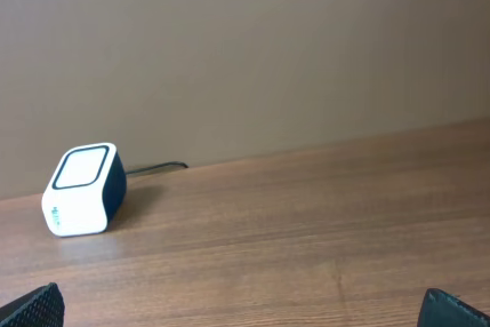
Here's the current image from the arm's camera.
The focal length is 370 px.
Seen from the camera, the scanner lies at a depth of 19 inches.
